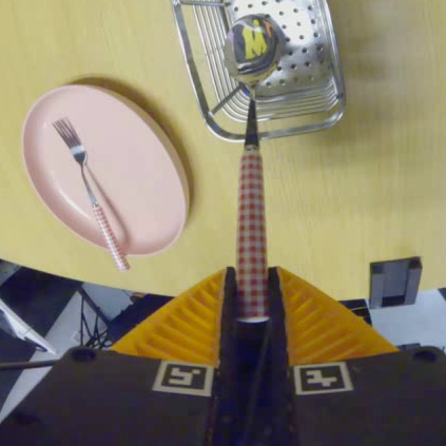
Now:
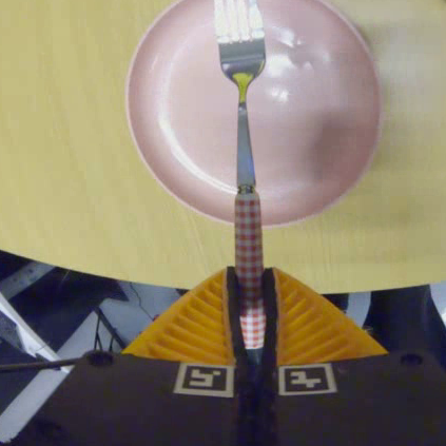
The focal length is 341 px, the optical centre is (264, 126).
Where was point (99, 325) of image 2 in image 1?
[84, 305]
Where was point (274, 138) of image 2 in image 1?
[125, 195]
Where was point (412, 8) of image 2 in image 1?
[216, 96]
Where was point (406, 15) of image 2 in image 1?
[210, 102]
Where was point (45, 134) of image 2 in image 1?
out of view
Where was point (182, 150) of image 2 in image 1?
[71, 198]
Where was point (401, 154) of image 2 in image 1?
[220, 212]
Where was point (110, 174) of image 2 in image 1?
[36, 207]
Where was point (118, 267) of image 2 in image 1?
[59, 269]
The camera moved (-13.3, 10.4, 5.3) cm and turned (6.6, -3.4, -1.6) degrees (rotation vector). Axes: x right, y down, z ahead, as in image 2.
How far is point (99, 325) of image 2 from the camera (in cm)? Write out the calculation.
Match in image 1: (84, 305)
Lens distortion: too large to triangulate
Estimated depth ~ 142.1 cm
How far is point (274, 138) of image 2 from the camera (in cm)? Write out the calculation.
Match in image 1: (125, 195)
Lens distortion: too large to triangulate
Estimated depth ~ 26.4 cm
